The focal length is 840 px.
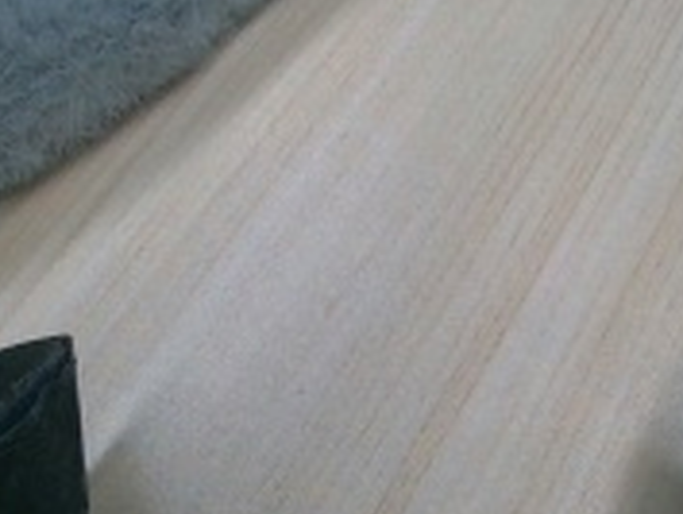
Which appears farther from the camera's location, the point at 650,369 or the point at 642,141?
the point at 642,141

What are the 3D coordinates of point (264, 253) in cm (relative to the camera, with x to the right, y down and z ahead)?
(-1.1, 0.0, 12.2)

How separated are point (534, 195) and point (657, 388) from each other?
1.36 inches

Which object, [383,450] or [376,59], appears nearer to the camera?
[383,450]

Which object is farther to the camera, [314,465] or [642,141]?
[642,141]

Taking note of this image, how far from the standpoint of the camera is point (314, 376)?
0.366ft

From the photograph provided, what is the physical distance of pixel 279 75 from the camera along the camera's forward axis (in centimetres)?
14.1

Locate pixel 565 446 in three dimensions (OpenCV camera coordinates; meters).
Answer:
(0.029, 0.025, 0.107)

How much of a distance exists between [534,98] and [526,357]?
47 mm

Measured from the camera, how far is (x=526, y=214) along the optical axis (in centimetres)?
12.7

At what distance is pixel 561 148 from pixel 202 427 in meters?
0.07

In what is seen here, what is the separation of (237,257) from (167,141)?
0.081 feet

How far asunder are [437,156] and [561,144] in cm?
2.0

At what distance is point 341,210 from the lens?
0.415 ft

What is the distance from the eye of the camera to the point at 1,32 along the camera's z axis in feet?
0.46

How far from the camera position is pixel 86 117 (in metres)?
0.14

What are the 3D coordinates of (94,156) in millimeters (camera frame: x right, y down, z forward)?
(-38, -15, 131)

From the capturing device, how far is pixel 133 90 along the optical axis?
13.8cm

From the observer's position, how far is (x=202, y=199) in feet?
0.42

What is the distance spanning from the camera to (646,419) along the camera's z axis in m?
0.11

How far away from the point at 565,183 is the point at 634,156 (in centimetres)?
1.3
